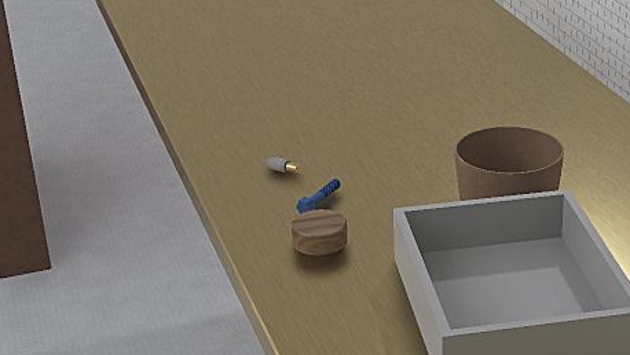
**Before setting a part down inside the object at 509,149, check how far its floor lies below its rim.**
2.4 inches

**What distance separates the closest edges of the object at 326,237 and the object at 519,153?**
4.4 inches

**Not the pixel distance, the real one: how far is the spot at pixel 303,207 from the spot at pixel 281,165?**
3.7 inches

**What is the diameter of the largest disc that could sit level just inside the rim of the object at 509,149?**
3.9 inches

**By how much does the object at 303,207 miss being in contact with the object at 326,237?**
0.9 inches

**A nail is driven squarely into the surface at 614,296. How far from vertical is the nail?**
90°

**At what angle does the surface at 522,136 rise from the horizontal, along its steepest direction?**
86°

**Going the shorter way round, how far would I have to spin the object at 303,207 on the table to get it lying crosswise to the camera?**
57°

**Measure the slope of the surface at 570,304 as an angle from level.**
0°

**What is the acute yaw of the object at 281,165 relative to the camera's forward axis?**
57°

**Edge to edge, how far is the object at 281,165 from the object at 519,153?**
6.8 inches

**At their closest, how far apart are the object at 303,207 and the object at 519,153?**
4.7 inches

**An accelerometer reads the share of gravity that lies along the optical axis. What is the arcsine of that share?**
27°

